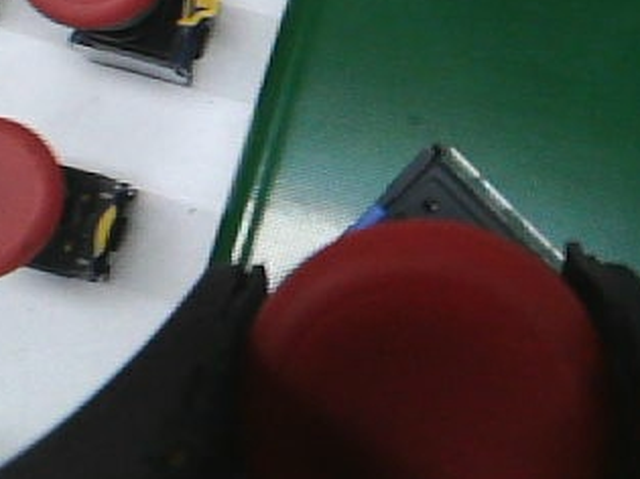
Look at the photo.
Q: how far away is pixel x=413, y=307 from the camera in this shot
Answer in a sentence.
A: The camera is separated from pixel x=413, y=307 by 0.100 metres.
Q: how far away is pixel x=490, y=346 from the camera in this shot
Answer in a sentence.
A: The camera is separated from pixel x=490, y=346 by 0.099 metres.
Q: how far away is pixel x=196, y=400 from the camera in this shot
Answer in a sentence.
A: The camera is separated from pixel x=196, y=400 by 0.092 metres.
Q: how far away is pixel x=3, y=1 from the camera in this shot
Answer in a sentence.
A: The camera is separated from pixel x=3, y=1 by 0.320 metres.
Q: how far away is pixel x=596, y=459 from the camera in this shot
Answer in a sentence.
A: The camera is separated from pixel x=596, y=459 by 0.101 metres.
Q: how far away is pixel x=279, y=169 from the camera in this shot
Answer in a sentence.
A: The camera is separated from pixel x=279, y=169 by 0.241 metres.
